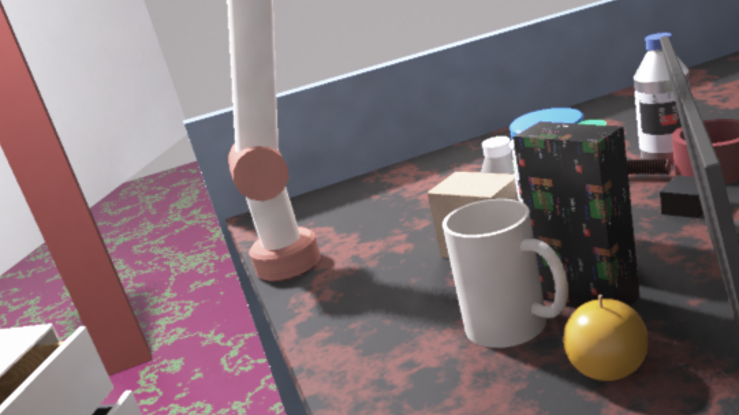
<question>What's the camera's distance to the block at <680, 198>? No need to be exact. Tell me briefly.</question>
<answer>Roughly 77 centimeters from the viewpoint.</answer>
<question>What distance is there between the mug at <500, 272> and the block at <680, 198>? No need to be exact. Tell me briefly.</question>
<answer>roughly 28 centimeters</answer>
<question>How far from the camera would you say point <626, 279> is? No need to be exact. Tell me briefly.</question>
<answer>Maybe 63 centimeters.</answer>
<question>How far does the camera sit from the mug at <500, 272>? No need to be exact. Answer in a sentence.</question>
<answer>Its depth is about 61 centimeters.</answer>
<question>How far are the bottle at <656, 103> and point <626, 279> from each other? No need to be exact. Answer in a sentence.</question>
<answer>I get 34 centimeters.</answer>
<question>i need the depth for point <275, 172>
No need to be exact. Answer in a sentence.</question>
<answer>I'd estimate 82 centimeters.</answer>
